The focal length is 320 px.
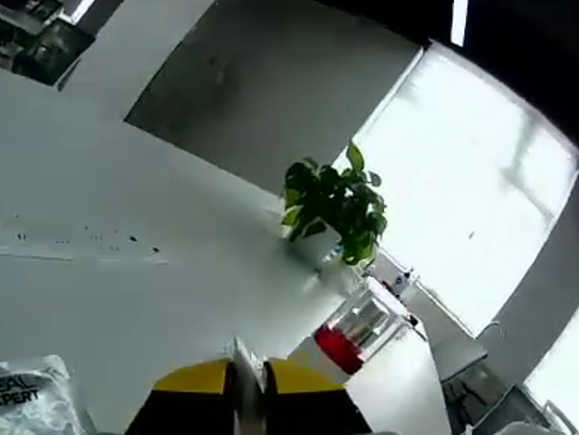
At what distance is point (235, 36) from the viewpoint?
3.000 m

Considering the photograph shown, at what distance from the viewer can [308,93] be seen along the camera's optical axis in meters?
2.619

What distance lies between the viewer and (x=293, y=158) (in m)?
2.576

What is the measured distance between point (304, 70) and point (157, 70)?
4.416 ft

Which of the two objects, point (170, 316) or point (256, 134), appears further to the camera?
point (256, 134)

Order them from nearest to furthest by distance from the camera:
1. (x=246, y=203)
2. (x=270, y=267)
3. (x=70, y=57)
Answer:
(x=270, y=267) → (x=246, y=203) → (x=70, y=57)

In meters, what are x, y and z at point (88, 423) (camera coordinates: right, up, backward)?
(-0.116, -0.127, -0.129)

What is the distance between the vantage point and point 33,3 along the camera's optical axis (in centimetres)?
180.9

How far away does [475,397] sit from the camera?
5.373ft

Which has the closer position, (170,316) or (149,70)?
(170,316)

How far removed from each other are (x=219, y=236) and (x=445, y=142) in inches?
88.32

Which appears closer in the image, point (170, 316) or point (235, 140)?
point (170, 316)

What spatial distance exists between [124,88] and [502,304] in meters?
3.517

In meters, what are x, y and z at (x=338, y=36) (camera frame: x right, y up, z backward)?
(0.520, 1.706, -2.612)

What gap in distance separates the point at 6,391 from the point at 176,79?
3.660m

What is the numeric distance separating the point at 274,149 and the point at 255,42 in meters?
1.288

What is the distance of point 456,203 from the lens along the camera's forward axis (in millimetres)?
2149

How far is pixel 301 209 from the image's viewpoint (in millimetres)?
892

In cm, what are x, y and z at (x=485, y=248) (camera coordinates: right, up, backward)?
(149.3, -22.3, -202.0)

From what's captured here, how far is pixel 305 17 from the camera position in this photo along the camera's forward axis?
276.1 centimetres

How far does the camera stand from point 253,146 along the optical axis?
2.715 metres

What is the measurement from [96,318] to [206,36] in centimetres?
376.3

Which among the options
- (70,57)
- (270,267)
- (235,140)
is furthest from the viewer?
(235,140)
